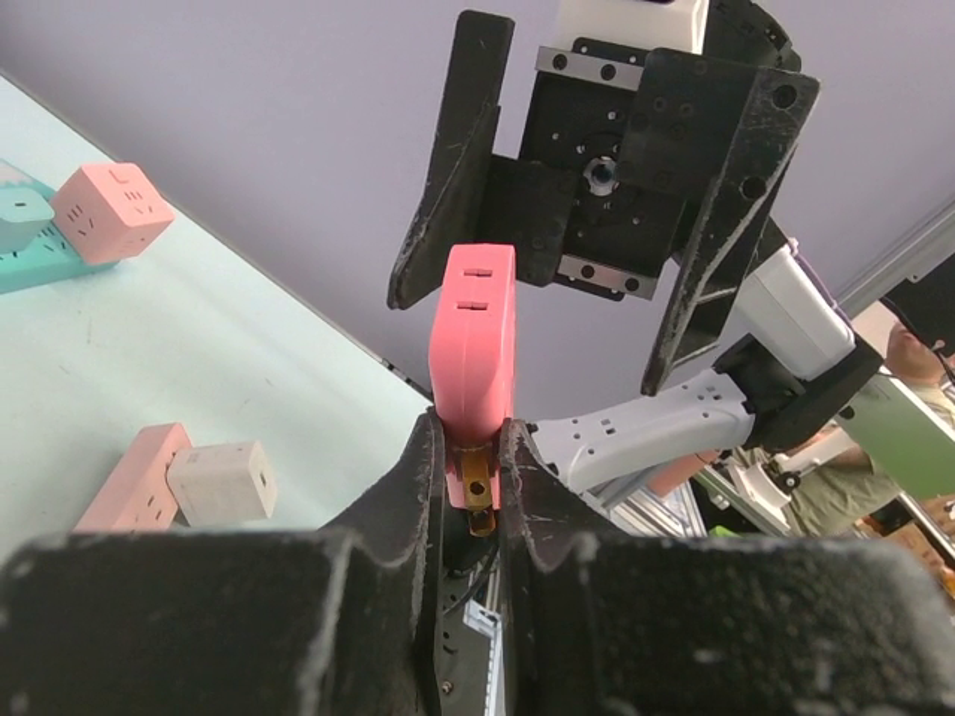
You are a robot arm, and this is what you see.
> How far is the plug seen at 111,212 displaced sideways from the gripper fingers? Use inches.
11.5 left
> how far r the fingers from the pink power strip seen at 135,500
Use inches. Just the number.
11.8
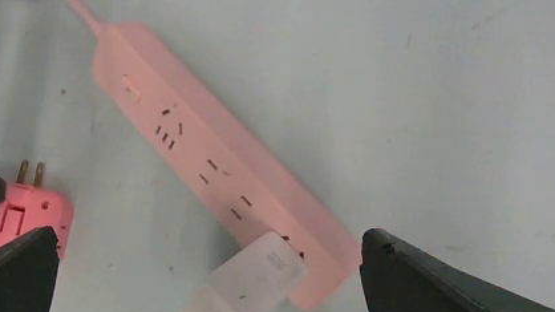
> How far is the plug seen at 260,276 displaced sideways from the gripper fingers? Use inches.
1.0 right
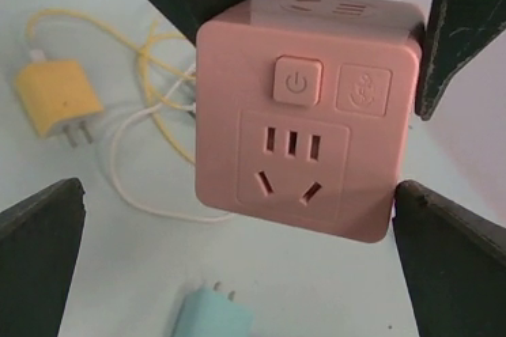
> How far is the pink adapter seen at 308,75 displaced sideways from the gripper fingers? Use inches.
0.7 right
